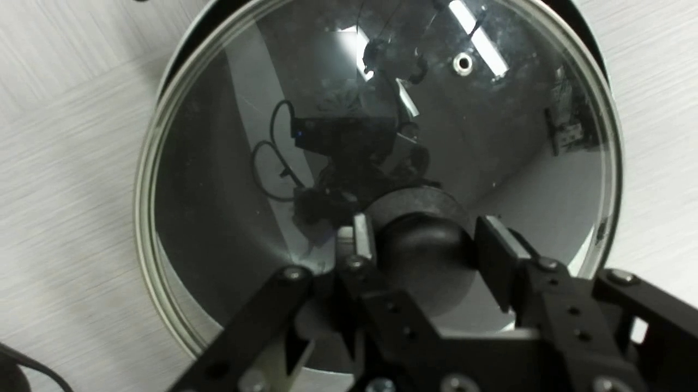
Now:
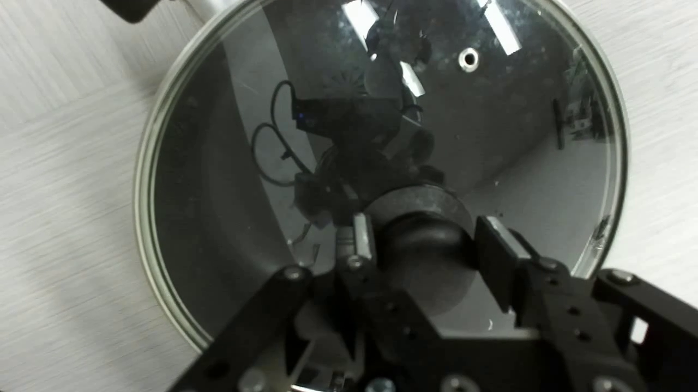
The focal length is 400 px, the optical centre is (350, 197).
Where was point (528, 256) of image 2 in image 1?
on the gripper
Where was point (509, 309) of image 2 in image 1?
on the gripper
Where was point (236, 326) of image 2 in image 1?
on the gripper
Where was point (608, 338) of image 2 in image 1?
on the gripper
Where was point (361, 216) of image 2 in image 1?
moved
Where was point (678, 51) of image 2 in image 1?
out of view
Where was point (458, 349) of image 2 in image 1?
on the gripper
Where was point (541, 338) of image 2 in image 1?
on the gripper
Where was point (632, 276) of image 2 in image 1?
on the gripper
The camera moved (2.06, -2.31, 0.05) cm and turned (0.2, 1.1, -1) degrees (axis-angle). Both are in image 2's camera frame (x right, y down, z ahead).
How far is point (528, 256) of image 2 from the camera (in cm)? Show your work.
Match in image 1: it moves with the camera, so can't triangulate
Depth ~ 13.4 cm
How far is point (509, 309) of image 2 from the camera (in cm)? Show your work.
Match in image 1: it moves with the camera, so can't triangulate
Depth ~ 14.0 cm
